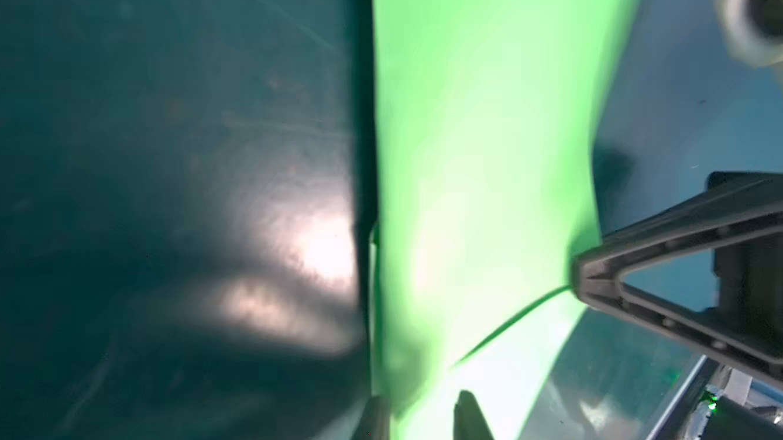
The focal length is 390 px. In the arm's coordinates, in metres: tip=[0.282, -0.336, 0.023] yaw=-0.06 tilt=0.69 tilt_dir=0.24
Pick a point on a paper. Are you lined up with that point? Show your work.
Paper: at (473, 104)
Going straight down, the gripper lands at: (390, 363)
Offset right in the picture ≈ 0.022 m
Offset up in the picture ≈ 0.062 m
Picture right, in the arm's axes = (cos(yaw), sin(yaw)) = (cos(-0.06), sin(-0.06)) = (0.998, -0.060)
Picture up, in the arm's axes = (-sin(yaw), cos(yaw)) = (0.060, 0.998)
Move = offset right · picture right + offset up · picture up = 0.022 · (0.998, -0.060) + 0.062 · (0.060, 0.998) = (0.026, 0.061) m
Target = tip + move = (0.282, -0.336) + (0.026, 0.061) = (0.308, -0.275) m
Distance to move = √(0.026² + 0.061²) = 0.066 m
Lined up (within 0.02 m)? 0.066 ≥ 0.02, so no
